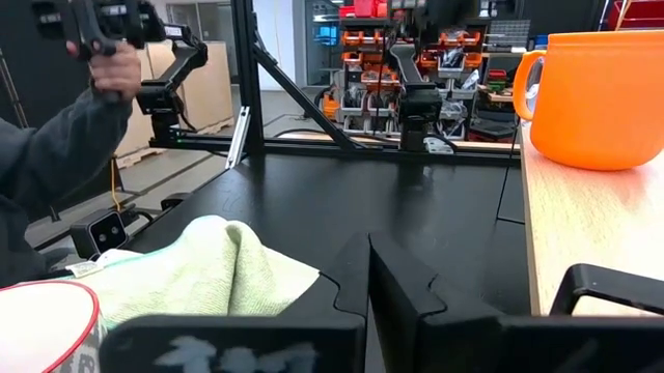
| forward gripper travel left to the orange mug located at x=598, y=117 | 13 centimeters |
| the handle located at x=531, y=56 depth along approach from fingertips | 21 centimeters |
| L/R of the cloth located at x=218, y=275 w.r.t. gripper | Left |
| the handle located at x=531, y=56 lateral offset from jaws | 16 centimeters to the right |
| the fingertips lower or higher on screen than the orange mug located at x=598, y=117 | Lower |
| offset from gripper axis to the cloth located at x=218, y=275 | 10 centimeters to the left, 10 centimeters down |
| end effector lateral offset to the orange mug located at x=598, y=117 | 17 centimeters to the right |
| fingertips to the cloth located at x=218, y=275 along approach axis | 12 centimeters |
